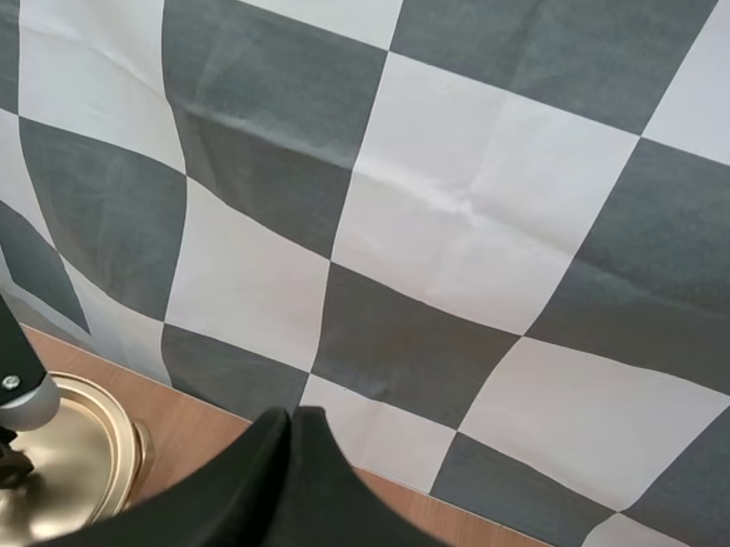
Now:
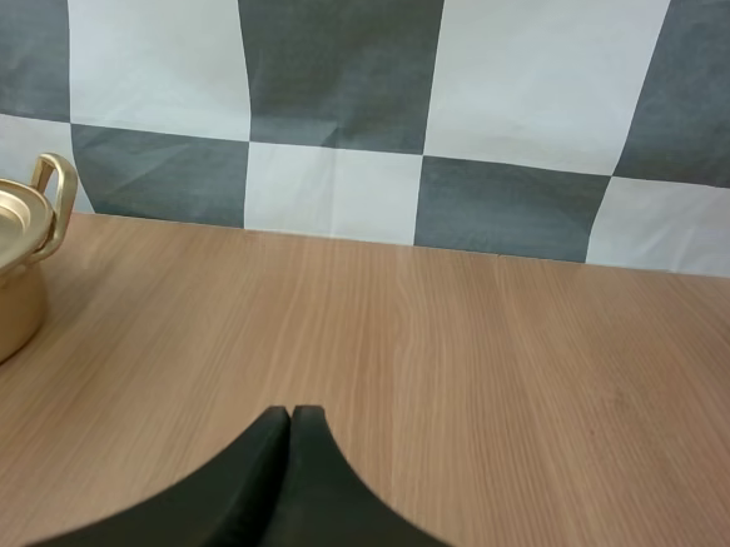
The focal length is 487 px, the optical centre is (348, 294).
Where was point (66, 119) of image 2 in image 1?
[161, 319]
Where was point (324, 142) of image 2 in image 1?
[374, 395]
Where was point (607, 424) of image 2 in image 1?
out of view
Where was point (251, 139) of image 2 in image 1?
[311, 372]
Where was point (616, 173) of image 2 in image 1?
[623, 513]
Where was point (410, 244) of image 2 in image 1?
[425, 492]
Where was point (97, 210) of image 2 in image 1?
[174, 386]
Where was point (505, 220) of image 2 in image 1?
[514, 501]
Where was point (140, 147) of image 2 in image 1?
[218, 353]
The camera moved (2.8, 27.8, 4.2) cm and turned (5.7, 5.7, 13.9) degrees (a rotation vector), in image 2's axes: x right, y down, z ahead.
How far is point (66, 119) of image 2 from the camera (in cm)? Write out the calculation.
Same point in image 1: (161, 319)
Lens distortion: small
With the camera's turn undone = (161, 319) rotated by (-5.7, -5.7, -13.9) degrees = (119, 423)
Shift in y = 423 - 119 = 304 px
Pixels from centre = 423 - 294 = 129 px
Depth = (focal length * move down - pixels from centre * move ahead) / shift = (487 * 27.8 - 129 * 4.2) / 304 = (13538.6 - 541.8) / 304 = 12996.8 / 304 = 42.8 cm
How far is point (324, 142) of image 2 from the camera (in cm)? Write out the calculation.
Same point in image 1: (374, 395)
Lens distortion: small
With the camera's turn undone = (374, 395) rotated by (-5.7, -5.7, -13.9) degrees = (356, 442)
Shift in y = 442 - 142 = 300 px
Pixels from centre = 442 - 294 = 148 px
Depth = (focal length * move down - pixels from centre * move ahead) / shift = (487 * 27.8 - 148 * 4.2) / 300 = (13538.6 - 621.6) / 300 = 12917 / 300 = 43.1 cm
